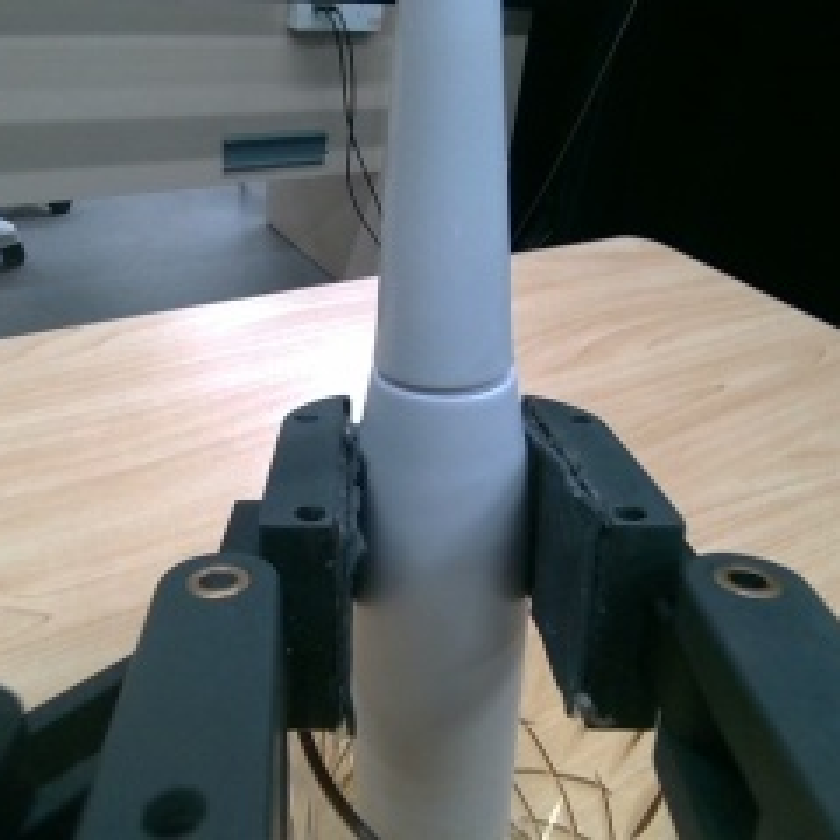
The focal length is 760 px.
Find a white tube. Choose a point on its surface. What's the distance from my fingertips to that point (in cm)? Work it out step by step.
Where the fingertips would meet: pixel (426, 463), depth ≈ 11.2 cm
White tube: pixel (442, 614), depth ≈ 9.3 cm
Ahead = object depth − fingertip depth = 9.3 − 11.2 = -1.9 cm
Right of the fingertips ≈ 0.0 cm
Down from the fingertips ≈ 1.7 cm
Distance = √(ahead² + right² + down²) = √((-1.9)² + 0.0² + 1.7²) = 2.5 cm
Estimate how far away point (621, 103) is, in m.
1.223
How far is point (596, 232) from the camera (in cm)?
133.2
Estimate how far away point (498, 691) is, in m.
0.101
